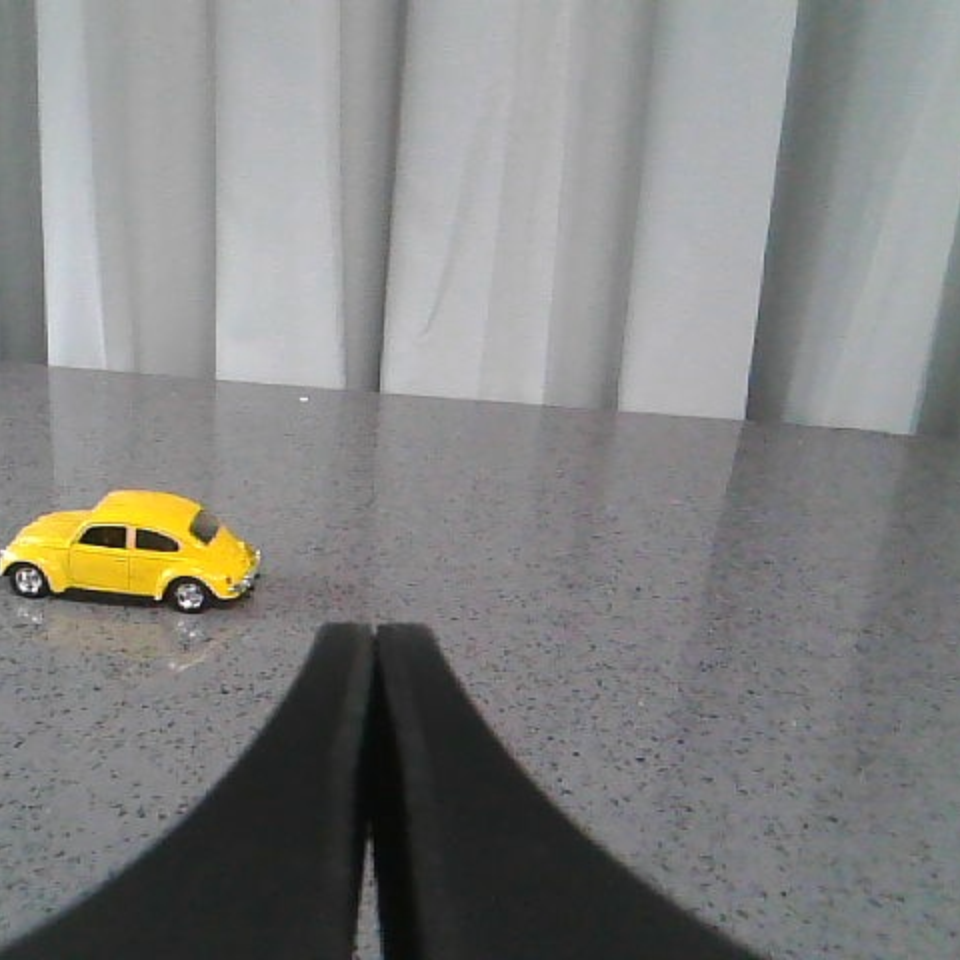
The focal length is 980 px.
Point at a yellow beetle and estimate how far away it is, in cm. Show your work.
Position in the image: (155, 545)
Edges: (17, 537), (258, 559)
Span in the image = sqrt((258 - 17)**2 + (559 - 537)**2) = 242 px
True span ~ 10.2 cm
Depth = focal length * true span / span in the image = 980 * 10.2 / 242 = 41.3 cm
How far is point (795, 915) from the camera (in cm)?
27.5
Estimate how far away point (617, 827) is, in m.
0.305
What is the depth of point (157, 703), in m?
0.352
